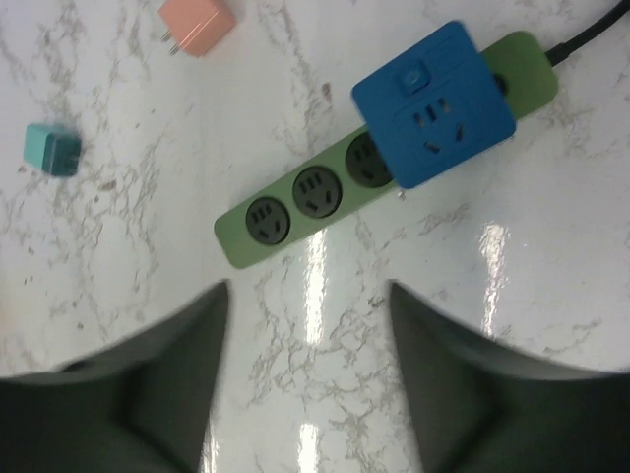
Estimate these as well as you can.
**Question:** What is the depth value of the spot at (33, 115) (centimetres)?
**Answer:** 39.9 centimetres

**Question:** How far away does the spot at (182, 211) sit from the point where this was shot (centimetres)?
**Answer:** 35.1 centimetres

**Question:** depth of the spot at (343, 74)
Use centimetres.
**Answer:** 28.0 centimetres

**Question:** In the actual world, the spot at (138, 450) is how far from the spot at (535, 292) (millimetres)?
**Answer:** 261 millimetres

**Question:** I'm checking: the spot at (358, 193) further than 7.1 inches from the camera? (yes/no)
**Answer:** yes

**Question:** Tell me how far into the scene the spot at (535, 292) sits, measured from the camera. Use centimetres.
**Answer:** 25.8 centimetres

